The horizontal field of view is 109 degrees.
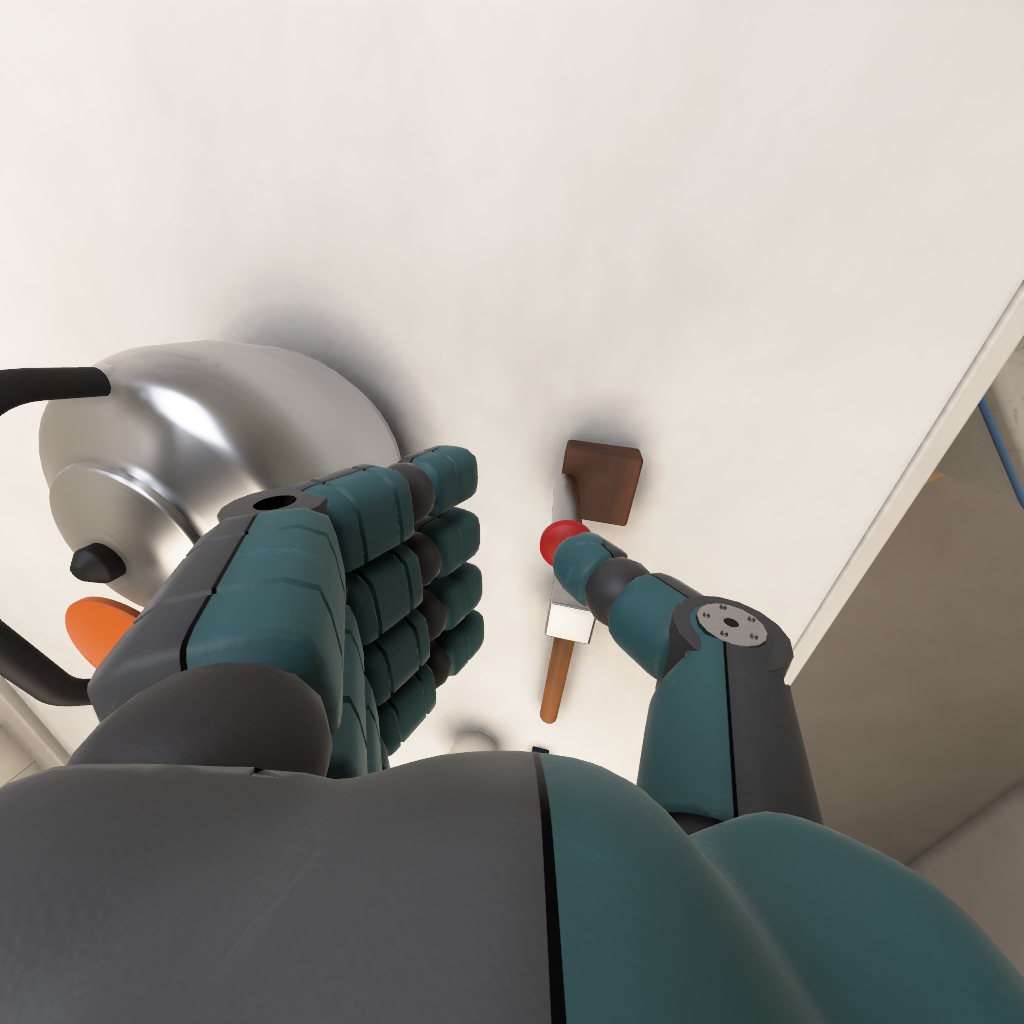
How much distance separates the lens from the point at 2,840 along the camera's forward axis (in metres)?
0.026

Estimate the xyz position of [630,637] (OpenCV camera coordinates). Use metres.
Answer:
(0.040, 0.043, 0.124)

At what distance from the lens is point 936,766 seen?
4.974 feet

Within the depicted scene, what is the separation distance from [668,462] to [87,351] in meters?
0.575

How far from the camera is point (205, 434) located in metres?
0.192

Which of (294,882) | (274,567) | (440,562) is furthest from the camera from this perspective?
(440,562)

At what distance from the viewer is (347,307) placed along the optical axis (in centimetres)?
29.7

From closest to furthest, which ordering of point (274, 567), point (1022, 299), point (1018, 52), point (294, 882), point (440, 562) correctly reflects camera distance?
point (294, 882), point (274, 567), point (440, 562), point (1018, 52), point (1022, 299)

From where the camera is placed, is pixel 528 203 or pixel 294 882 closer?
pixel 294 882

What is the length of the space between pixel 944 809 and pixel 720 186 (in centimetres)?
272.9

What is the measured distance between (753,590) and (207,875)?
1.310 feet

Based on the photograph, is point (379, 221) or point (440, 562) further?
point (379, 221)

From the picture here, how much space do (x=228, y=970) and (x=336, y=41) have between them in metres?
0.392

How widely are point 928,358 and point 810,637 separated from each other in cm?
24.3

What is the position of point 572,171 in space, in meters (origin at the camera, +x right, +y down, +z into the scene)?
(0.039, -0.217, 0.232)

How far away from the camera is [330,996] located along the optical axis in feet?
0.061

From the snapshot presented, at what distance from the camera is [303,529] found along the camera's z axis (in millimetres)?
80

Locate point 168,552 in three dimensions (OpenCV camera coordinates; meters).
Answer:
(-0.188, 0.022, 0.199)

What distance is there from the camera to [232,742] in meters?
0.040

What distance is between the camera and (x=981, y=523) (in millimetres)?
1080

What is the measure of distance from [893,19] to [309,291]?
38.1 cm

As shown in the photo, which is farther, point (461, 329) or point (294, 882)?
point (461, 329)

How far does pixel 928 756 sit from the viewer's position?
4.926 ft
